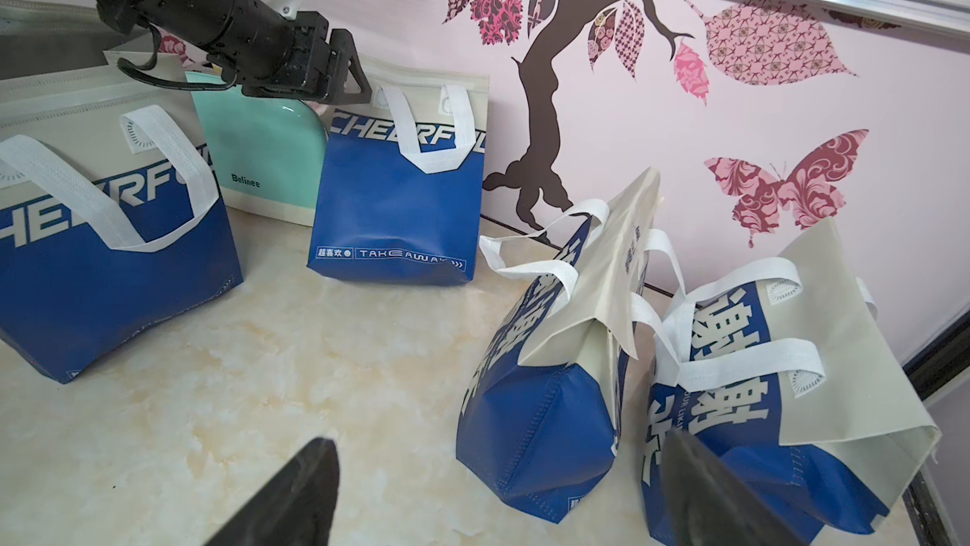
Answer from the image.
The distance from the fingertips to the white handle strap seen at x=439, y=160 is 16.9 in.
Relative to my fingers, the takeout bag seen at x=779, y=375 is on my right.
Moving straight along its axis, the tool tip reaches the level of the takeout bag seen at x=779, y=375 after 6.3 in.
